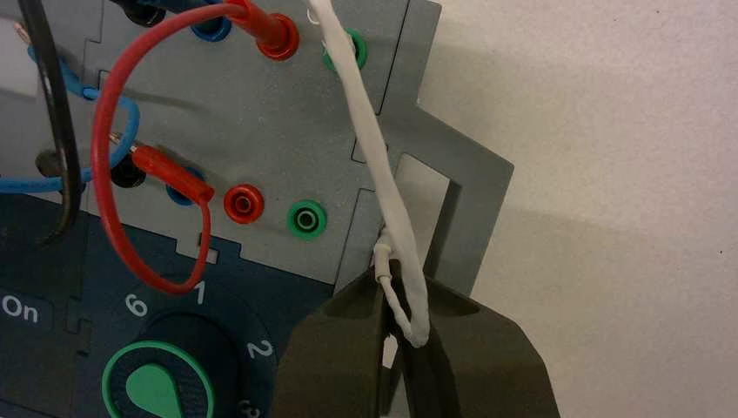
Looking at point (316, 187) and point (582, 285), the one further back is point (582, 285).
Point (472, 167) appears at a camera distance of 114 millimeters.
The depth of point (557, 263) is 180 millimeters.
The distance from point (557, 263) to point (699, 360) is 84 millimeters.
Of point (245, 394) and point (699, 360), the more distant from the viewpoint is point (699, 360).
